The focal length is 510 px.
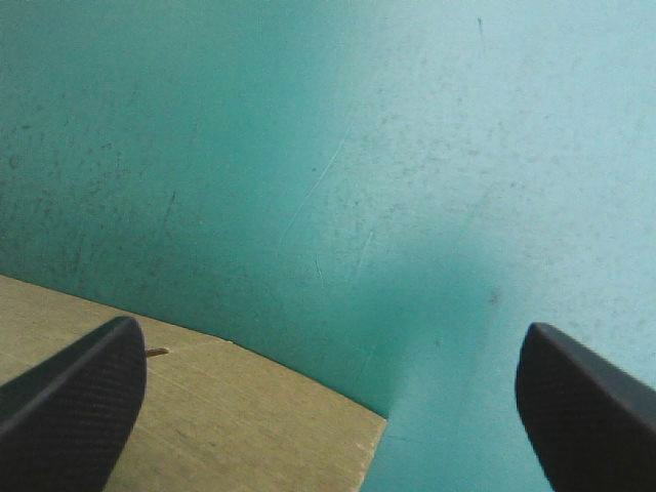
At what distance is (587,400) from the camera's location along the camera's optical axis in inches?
3.69

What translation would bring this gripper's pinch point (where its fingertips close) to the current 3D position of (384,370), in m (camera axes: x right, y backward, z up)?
(0.030, -0.154, -0.049)

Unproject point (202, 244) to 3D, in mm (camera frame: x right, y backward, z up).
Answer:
(-74, -301, -13)

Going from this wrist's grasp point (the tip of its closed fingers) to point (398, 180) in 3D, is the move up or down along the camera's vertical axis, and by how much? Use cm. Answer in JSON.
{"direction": "up", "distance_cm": 5.5}

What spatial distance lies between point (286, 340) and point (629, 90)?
220 millimetres

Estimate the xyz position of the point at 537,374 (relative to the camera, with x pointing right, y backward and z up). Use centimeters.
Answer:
(4.6, -11.2, -3.4)

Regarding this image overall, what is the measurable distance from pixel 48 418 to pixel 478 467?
0.239 m

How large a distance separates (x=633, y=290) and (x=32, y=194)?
35.1cm

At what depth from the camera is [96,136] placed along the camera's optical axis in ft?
1.045

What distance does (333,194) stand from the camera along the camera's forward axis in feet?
0.932

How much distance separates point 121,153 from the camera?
0.314 m

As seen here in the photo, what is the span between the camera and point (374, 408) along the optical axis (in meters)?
0.276

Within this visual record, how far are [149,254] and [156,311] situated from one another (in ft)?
0.113

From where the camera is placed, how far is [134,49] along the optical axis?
0.314 meters

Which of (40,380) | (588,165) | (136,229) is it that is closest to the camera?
(40,380)

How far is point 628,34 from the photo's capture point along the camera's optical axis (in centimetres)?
25.2

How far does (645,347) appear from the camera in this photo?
247 millimetres

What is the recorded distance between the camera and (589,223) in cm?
25.4

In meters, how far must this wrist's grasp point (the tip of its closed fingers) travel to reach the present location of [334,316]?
0.162

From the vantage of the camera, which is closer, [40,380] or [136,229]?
[40,380]

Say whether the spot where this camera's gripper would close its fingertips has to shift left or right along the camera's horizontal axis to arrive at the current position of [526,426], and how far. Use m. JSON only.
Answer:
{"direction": "right", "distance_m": 0.045}

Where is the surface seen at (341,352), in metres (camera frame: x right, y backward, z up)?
(0.008, -0.281, -0.072)

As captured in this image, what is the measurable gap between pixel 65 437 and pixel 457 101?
23.7 centimetres

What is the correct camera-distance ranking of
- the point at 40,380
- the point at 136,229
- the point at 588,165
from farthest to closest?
the point at 136,229 > the point at 588,165 > the point at 40,380

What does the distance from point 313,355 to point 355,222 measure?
7.8 cm

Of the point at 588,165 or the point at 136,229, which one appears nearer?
the point at 588,165

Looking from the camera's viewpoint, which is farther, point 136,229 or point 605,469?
point 136,229
